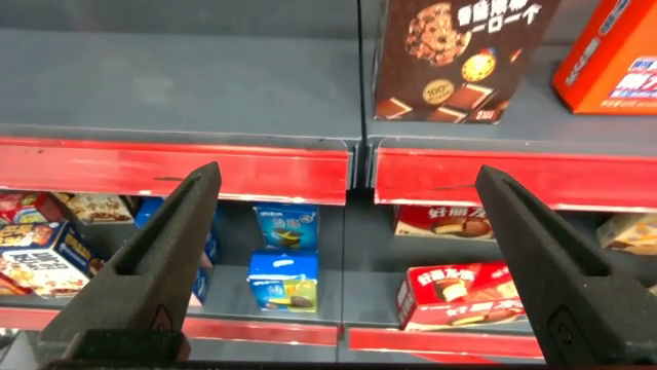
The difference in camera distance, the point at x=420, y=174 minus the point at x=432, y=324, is -0.275 m.
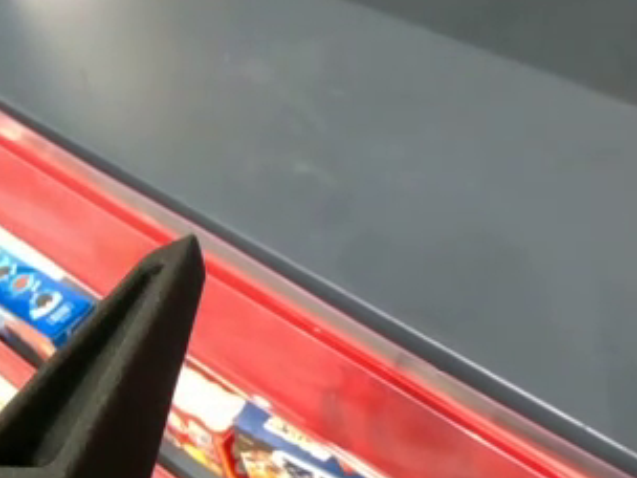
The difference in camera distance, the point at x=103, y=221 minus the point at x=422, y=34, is -0.045 m.
